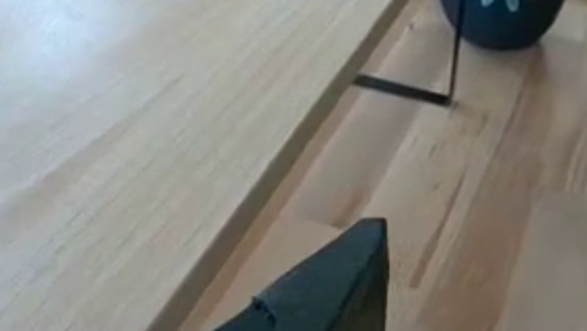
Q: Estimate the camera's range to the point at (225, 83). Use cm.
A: 23.7 centimetres.
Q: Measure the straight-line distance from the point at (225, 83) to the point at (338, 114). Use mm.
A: 217 millimetres.
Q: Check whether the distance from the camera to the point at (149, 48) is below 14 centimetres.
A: No.
